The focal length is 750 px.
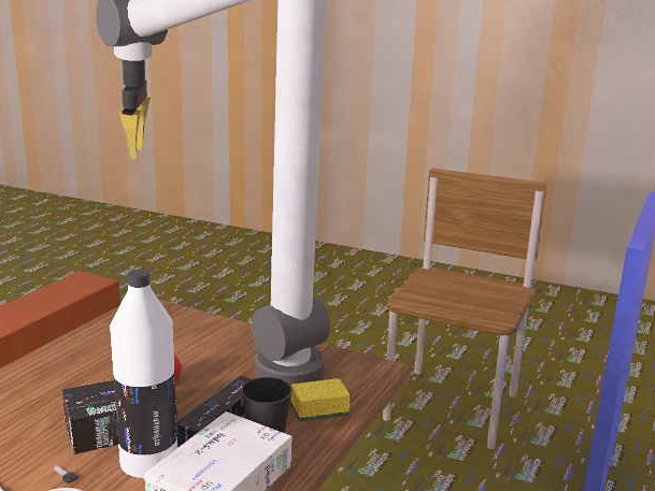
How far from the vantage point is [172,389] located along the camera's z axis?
1093 millimetres

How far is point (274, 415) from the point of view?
3.835 ft

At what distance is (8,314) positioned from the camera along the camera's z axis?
2309 mm

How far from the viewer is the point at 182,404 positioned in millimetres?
1298

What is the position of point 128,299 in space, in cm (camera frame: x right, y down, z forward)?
(-27.9, 7.5, 103.8)

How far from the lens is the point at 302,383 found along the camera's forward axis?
130.3cm

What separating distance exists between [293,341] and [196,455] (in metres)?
0.312

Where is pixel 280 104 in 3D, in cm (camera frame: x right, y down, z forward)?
(-7.7, -22.9, 121.5)

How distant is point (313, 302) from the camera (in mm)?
1382

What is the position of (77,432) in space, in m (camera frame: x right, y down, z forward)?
(-0.385, 0.289, 1.141)

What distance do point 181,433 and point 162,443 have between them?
0.080 meters

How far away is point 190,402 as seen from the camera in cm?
130.6

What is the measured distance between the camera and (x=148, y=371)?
104.8cm

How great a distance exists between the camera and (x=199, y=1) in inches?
51.09
